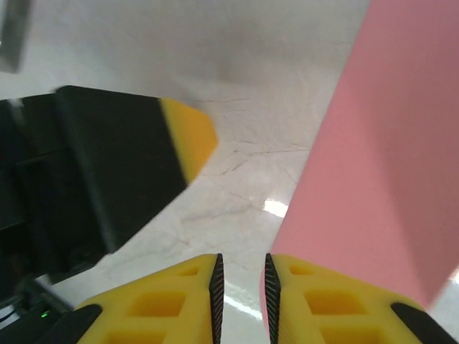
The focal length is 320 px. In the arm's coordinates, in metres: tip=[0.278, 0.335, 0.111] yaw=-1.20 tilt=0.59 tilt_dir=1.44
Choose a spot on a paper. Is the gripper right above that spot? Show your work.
Paper: pixel (406, 131)
Going straight down, the gripper lands at: (335, 182)
Offset right in the image: about 0.032 m
Offset up in the image: about 0.030 m
Image right, in the arm's axes = (cos(yaw), sin(yaw)) = (cos(-1.20), sin(-1.20)) = (0.362, -0.932)
Image up, in the arm's axes = (-sin(yaw), cos(yaw)) = (0.932, 0.362)
Move = offset right * image right + offset up * image up = 0.032 * (0.362, -0.932) + 0.030 * (0.932, 0.362) = (0.040, -0.019) m
Goal = tip + move = (0.278, 0.335) + (0.040, -0.019) = (0.318, 0.316) m
Distance to move = sqrt(0.040^2 + (-0.019)^2) = 0.044 m
Lined up (within 0.02 m)? 0.044 >= 0.02, so no
